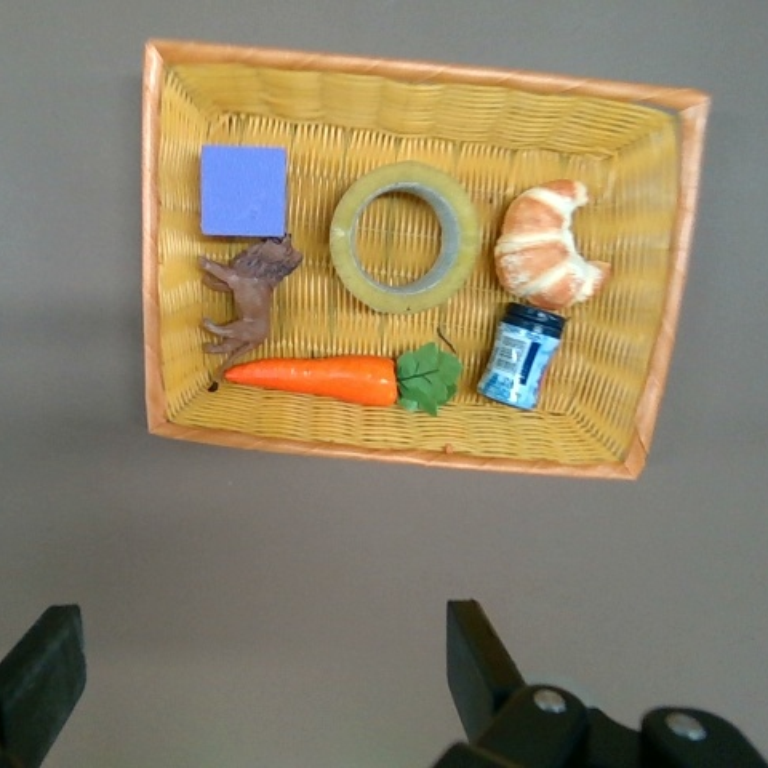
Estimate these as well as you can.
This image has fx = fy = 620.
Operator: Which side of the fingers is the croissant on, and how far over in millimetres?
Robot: 188 right
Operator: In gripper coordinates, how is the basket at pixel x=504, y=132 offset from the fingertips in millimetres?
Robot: 163 right, 216 up, 329 forward
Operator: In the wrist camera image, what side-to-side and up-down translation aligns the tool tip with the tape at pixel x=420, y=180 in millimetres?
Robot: 95 right, 175 up
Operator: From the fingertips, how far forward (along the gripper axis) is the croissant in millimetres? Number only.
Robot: 314
